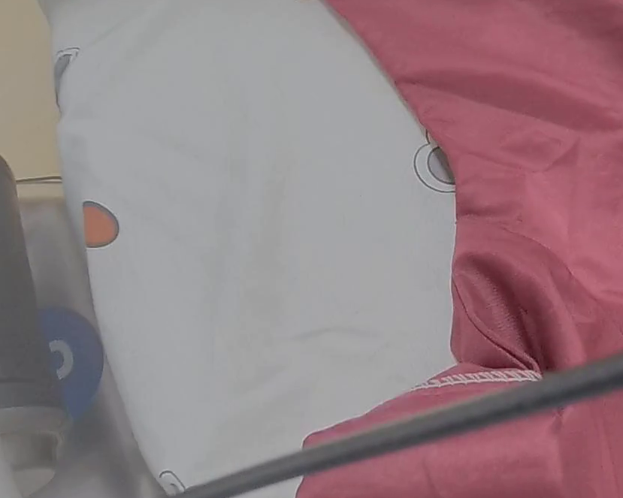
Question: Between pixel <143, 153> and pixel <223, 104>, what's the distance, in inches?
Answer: 1.7 in

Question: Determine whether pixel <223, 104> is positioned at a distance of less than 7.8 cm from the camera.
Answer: No

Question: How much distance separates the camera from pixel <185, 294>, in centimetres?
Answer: 15.7 cm

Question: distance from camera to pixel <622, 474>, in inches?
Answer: 3.5 in

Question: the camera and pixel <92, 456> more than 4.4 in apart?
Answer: Yes

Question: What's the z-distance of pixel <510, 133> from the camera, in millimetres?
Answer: 151 mm

